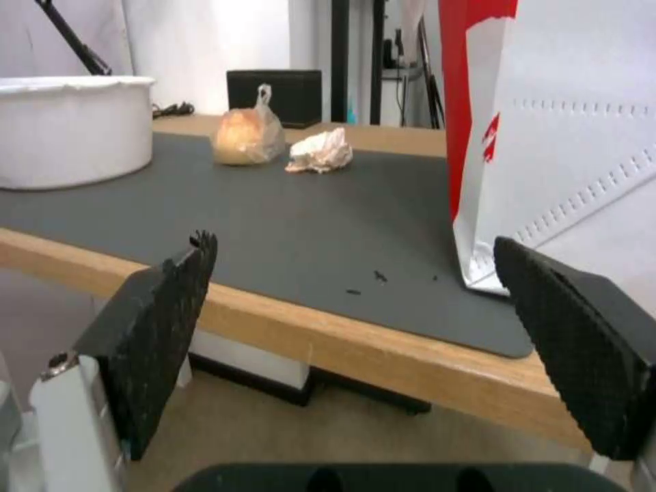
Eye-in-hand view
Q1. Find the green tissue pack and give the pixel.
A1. This image doesn't seem to have a green tissue pack in it.

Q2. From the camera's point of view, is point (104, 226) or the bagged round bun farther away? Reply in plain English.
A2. The bagged round bun, I'd say.

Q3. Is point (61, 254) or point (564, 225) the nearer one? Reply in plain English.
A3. The closer one is point (564, 225).

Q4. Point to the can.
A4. This image doesn't seem to have a can in it.

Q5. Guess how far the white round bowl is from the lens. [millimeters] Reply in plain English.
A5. 388 millimeters or so.

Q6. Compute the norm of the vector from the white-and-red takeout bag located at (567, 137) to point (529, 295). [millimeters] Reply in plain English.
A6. 125 millimeters

